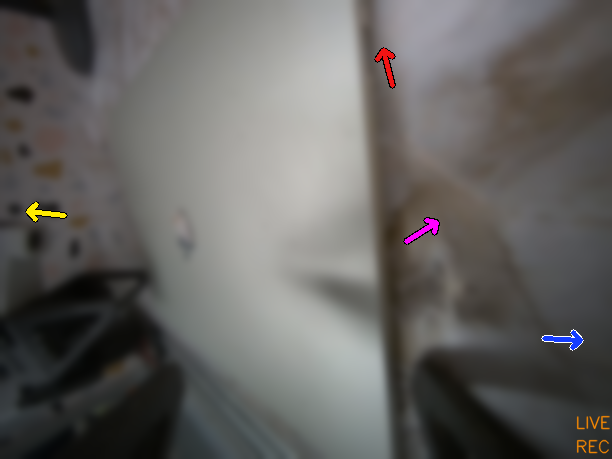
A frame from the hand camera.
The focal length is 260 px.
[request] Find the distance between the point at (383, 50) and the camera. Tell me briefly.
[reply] The depth is 7.9 centimetres.
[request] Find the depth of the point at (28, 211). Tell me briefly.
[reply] Approximately 56.3 centimetres.
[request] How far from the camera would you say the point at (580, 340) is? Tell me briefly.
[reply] The point at (580, 340) sits about 6.6 centimetres away.
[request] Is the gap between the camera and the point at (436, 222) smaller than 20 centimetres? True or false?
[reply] True
